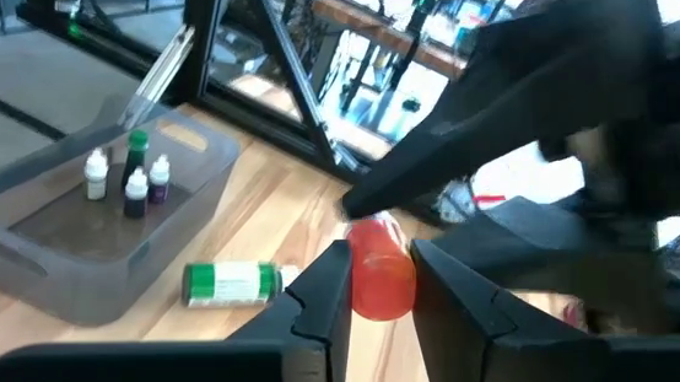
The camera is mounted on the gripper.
closer: point (x=377, y=225) or point (x=44, y=232) ... point (x=377, y=225)
distant one of point (x=365, y=189), point (x=441, y=285) ... point (x=365, y=189)
point (x=147, y=4) distance from lens ... 296.9 centimeters
less depth (point (x=479, y=93) vs point (x=379, y=100)) ... point (x=479, y=93)
point (x=44, y=232) → point (x=479, y=93) length ... 37.2 centimeters
